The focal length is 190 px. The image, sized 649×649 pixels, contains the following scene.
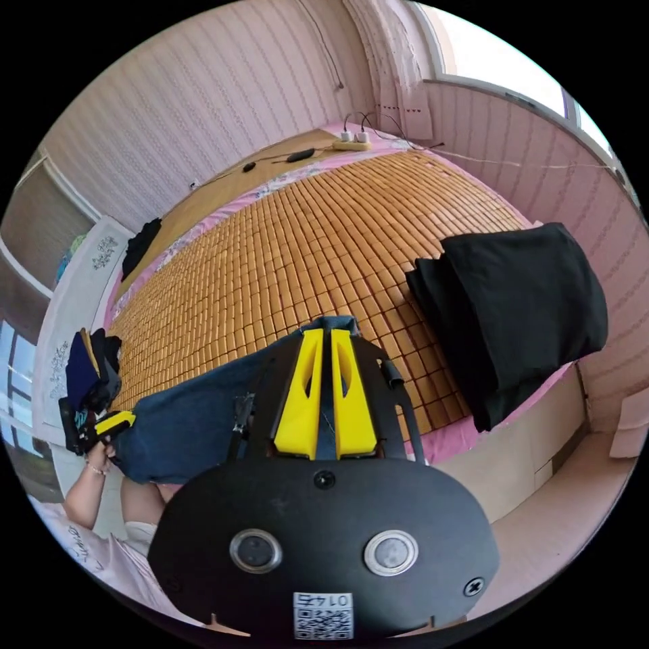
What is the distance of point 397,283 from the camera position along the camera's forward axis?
0.357 metres

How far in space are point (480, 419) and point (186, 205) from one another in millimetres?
2023

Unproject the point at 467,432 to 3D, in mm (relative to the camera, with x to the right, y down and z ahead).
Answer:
(233, 167, 235)

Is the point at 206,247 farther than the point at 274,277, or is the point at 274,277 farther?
the point at 206,247

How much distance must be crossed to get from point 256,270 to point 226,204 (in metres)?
0.666

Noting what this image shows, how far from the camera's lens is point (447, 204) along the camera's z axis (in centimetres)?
41.1

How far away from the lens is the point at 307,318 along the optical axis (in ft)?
1.265

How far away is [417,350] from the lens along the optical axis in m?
0.302

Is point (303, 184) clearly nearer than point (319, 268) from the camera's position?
No

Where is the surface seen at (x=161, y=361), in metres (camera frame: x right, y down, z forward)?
(-0.555, 0.103, 0.492)

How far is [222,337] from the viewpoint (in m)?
0.434

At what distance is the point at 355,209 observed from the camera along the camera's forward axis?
0.482 meters

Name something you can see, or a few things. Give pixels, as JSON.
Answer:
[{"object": "white power strip", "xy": [351, 143]}, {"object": "blue jeans", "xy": [189, 419]}, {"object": "folded black garment", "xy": [520, 311]}]

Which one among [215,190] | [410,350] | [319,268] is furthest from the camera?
[215,190]

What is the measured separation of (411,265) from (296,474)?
41.1cm

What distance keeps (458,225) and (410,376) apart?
409 millimetres

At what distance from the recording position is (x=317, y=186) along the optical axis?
59.9cm

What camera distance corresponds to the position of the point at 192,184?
4.023 feet
